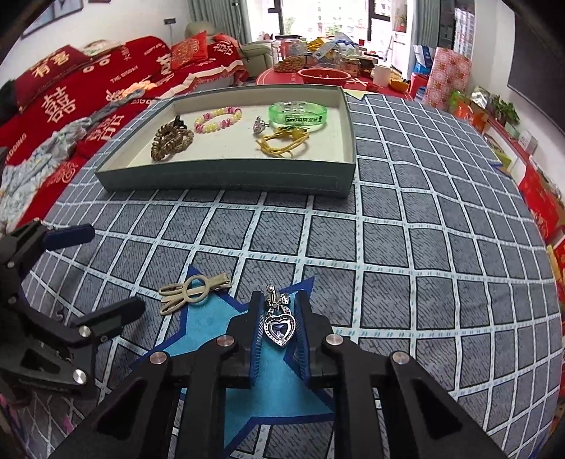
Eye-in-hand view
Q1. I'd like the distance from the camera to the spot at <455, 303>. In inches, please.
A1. Close to 4.5in.

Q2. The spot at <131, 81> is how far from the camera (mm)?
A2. It's roughly 1125mm from the lens.

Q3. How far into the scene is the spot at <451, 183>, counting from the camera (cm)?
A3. 18.7cm.

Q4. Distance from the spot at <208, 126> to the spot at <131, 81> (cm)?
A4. approx 172.3cm

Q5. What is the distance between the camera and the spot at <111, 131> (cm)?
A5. That's 71.6cm.

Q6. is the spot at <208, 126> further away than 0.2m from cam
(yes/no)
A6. Yes

